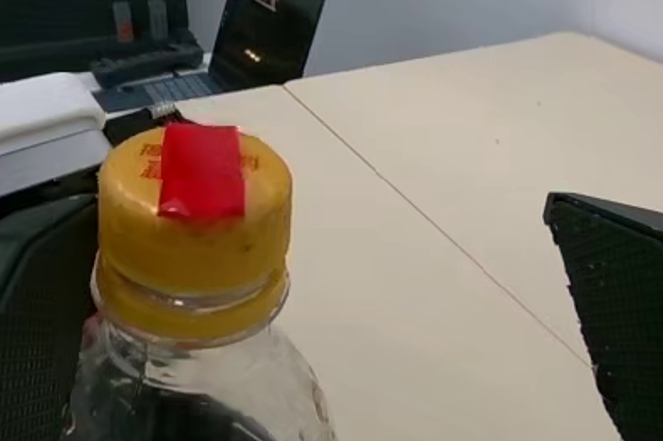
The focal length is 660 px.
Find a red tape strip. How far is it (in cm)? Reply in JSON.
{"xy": [203, 186], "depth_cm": 8.4}
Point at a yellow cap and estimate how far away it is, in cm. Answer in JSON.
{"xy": [222, 265], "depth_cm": 8.3}
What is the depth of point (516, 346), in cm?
33.7
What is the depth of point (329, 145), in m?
0.55
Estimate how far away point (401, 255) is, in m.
0.41
